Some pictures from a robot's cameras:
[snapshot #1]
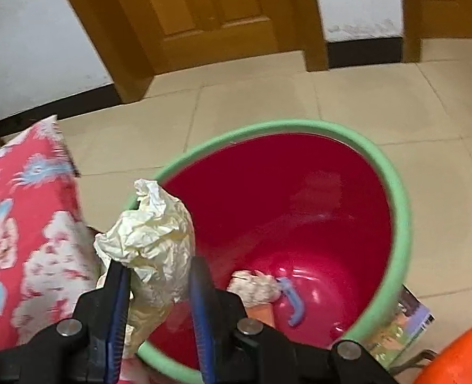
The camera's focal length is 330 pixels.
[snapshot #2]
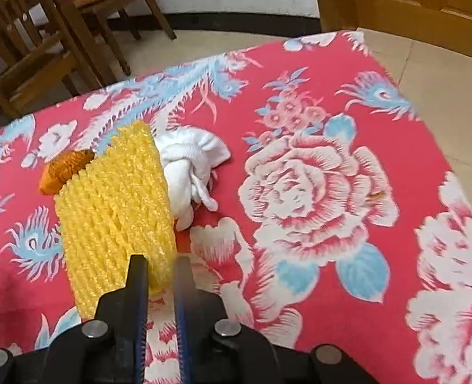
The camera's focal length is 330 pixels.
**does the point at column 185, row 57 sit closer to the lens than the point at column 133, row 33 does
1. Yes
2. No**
1. Yes

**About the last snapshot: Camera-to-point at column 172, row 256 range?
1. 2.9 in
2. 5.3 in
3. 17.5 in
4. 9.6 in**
2. 5.3 in

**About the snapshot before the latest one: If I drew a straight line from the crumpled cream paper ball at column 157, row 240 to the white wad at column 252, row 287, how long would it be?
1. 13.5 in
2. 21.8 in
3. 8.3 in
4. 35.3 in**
1. 13.5 in

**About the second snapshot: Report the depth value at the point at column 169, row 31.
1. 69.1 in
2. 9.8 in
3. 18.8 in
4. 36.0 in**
1. 69.1 in

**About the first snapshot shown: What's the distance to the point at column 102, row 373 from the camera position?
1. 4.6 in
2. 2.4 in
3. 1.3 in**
2. 2.4 in

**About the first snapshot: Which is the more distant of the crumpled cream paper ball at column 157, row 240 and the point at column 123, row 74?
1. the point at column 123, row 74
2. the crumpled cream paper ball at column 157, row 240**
1. the point at column 123, row 74

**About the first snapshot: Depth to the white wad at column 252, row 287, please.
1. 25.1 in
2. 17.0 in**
2. 17.0 in

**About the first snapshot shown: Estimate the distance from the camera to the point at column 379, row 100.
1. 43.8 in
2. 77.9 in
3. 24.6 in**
1. 43.8 in

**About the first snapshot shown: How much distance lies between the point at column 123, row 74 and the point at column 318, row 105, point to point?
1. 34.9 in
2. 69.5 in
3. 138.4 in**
1. 34.9 in

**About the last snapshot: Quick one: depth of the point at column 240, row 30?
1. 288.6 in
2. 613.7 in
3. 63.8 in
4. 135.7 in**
3. 63.8 in

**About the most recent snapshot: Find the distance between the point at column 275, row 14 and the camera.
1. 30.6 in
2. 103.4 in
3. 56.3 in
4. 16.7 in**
3. 56.3 in

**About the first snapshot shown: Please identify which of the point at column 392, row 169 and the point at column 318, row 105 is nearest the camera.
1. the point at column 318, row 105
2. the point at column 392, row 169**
2. the point at column 392, row 169

